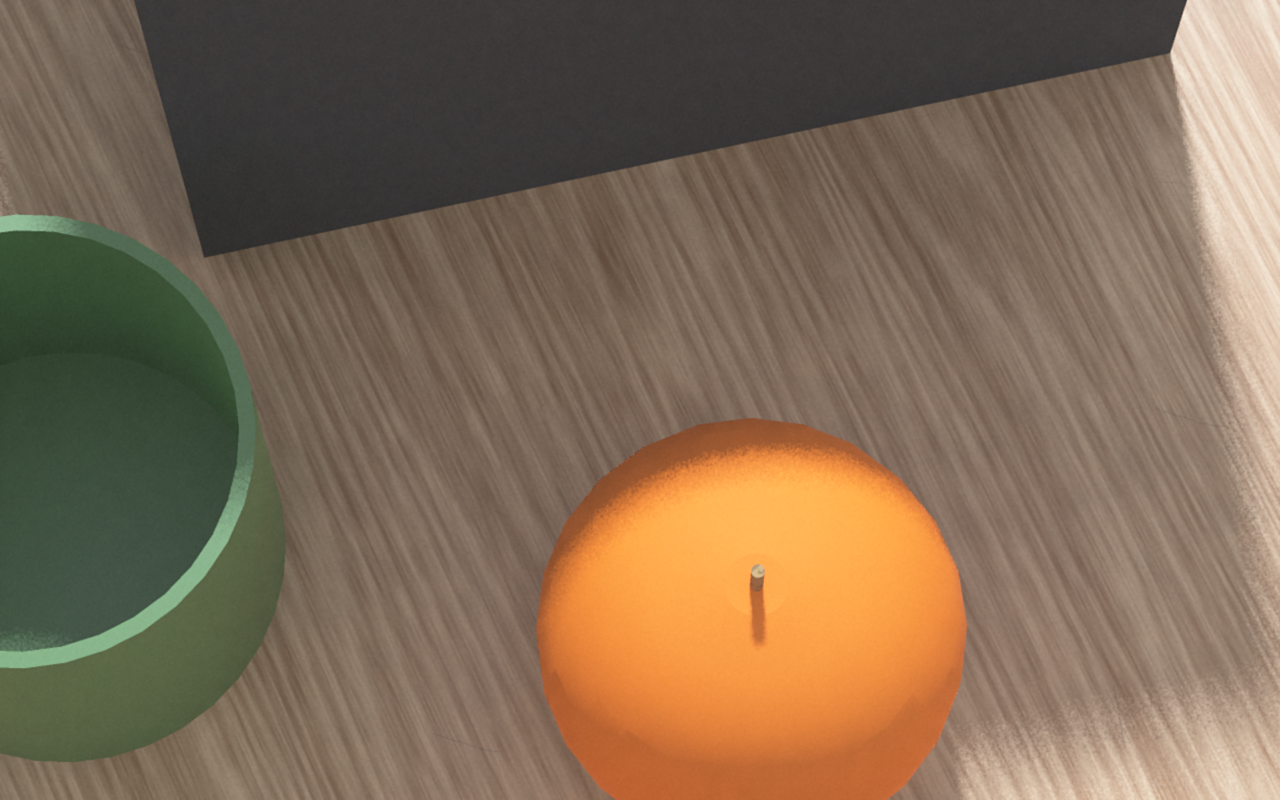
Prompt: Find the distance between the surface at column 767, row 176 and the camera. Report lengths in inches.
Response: 37.6 inches

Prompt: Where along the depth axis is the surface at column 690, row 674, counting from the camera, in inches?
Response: 33.6 inches

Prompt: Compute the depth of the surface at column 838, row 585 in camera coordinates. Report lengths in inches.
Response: 33.7 inches

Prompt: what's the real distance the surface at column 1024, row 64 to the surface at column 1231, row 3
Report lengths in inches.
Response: 1.9 inches

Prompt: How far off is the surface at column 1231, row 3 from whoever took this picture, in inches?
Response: 38.0 inches

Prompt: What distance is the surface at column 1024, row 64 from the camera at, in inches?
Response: 37.3 inches

